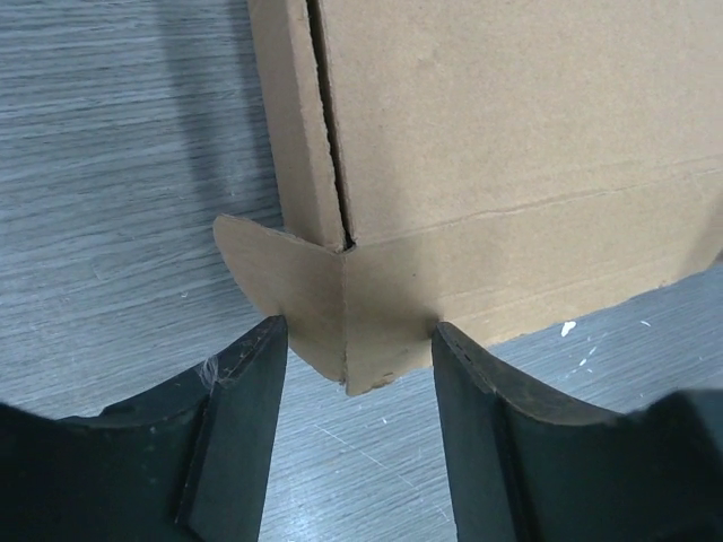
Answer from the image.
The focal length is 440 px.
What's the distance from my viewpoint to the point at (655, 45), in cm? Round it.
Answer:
Roughly 14 cm.
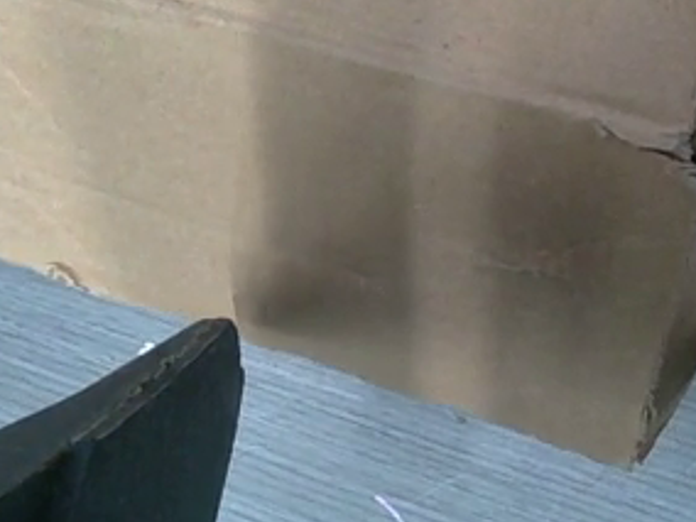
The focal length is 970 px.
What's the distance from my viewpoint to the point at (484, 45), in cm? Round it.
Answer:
Roughly 11 cm.
